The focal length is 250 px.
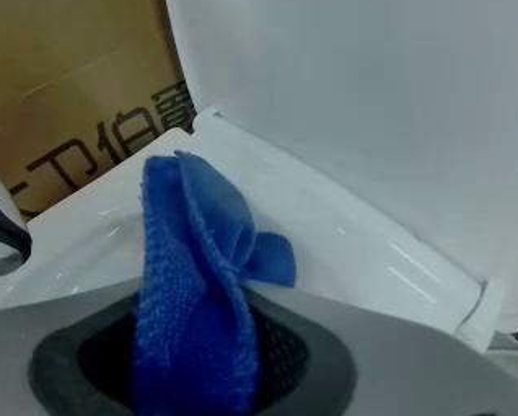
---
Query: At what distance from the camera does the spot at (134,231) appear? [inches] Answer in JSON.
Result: {"result_in": 9.1}
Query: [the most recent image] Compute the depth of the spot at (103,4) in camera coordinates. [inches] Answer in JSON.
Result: {"result_in": 6.1}
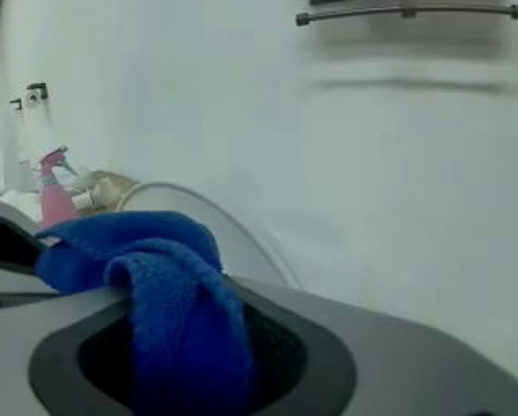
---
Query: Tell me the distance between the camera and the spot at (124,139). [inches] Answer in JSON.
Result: {"result_in": 28.3}
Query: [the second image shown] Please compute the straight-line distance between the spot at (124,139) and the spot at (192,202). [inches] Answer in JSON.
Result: {"result_in": 25.4}
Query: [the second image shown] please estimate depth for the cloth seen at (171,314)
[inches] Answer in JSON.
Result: {"result_in": 3.1}
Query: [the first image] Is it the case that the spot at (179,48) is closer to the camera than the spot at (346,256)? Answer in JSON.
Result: {"result": false}
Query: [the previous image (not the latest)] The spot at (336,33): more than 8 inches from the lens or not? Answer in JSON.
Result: {"result": false}
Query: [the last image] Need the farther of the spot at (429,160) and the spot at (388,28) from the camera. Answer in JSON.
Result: {"result": "spot at (429,160)"}
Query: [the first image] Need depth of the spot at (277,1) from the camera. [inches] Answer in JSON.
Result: {"result_in": 4.9}
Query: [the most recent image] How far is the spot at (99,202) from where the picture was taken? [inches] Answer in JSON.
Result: {"result_in": 23.5}
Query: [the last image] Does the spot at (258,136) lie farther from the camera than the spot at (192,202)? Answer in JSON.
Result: {"result": true}
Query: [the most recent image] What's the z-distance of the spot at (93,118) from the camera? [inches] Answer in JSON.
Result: {"result_in": 31.3}
